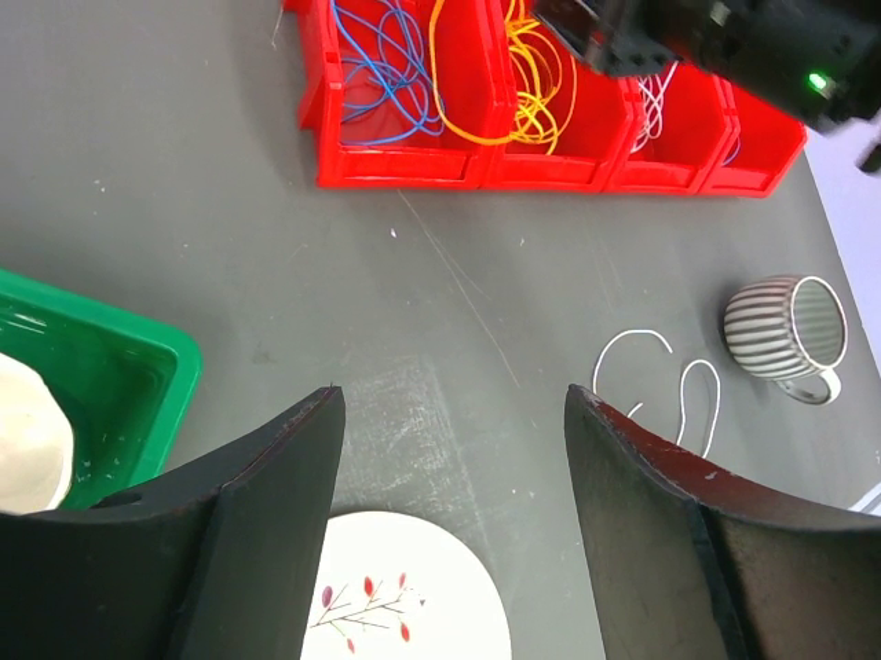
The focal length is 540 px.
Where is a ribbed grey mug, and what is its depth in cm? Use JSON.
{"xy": [785, 322], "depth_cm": 47.3}
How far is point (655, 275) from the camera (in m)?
0.510
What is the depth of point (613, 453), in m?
0.103
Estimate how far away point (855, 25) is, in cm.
20.6
